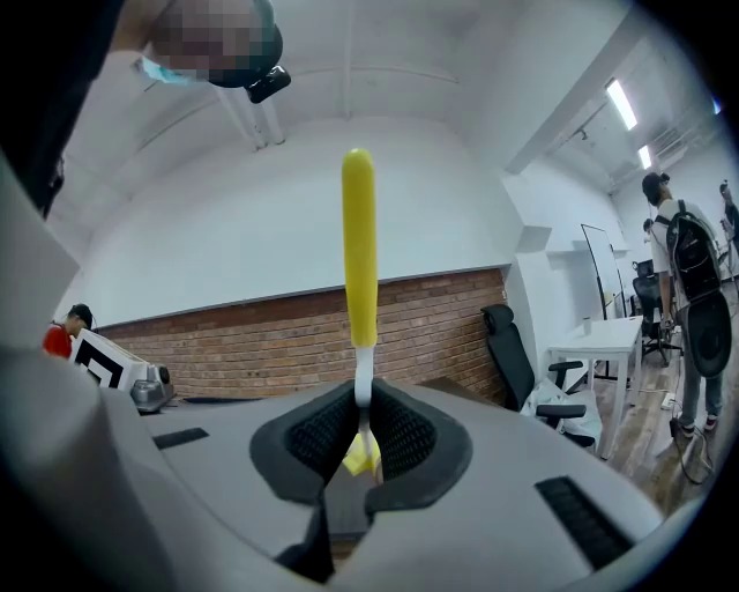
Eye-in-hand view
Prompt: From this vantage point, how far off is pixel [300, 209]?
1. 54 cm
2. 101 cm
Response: 2

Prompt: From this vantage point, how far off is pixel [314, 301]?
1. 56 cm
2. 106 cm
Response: 2

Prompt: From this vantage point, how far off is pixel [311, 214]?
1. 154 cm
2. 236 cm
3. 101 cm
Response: 3

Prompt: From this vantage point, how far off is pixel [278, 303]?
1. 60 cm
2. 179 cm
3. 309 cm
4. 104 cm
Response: 4

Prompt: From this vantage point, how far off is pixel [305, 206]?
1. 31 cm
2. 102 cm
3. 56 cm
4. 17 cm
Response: 2

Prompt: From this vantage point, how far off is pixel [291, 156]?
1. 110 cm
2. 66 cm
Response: 1

